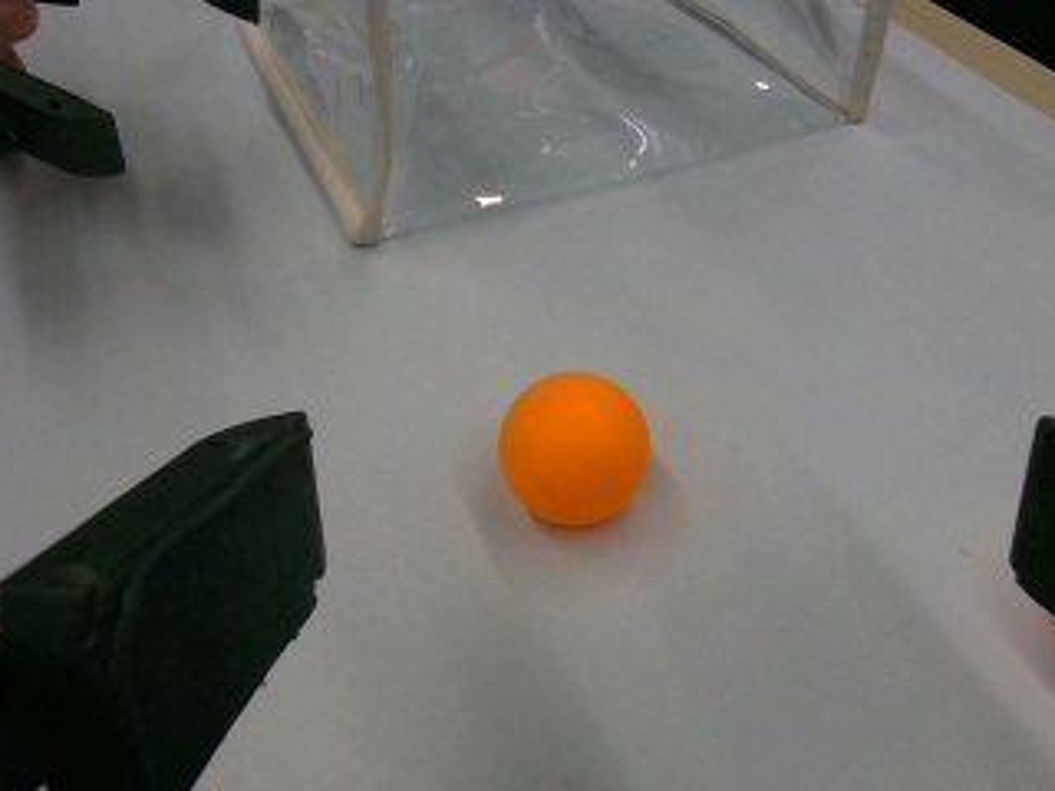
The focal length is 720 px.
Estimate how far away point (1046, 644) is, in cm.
18.5
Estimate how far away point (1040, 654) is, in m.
0.183
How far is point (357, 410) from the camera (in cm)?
21.4
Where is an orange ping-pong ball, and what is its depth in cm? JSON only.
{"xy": [575, 433], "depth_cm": 17.4}
